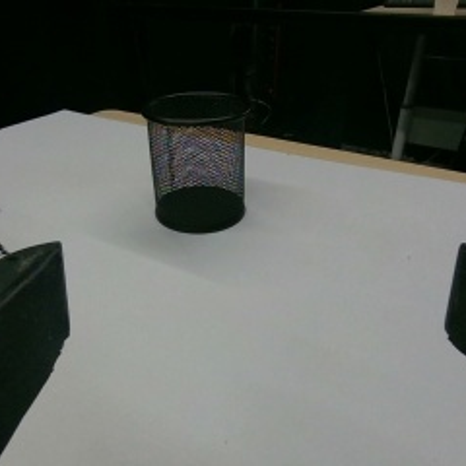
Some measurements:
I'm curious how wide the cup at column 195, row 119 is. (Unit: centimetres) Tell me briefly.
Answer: Looks like 7.4 cm.
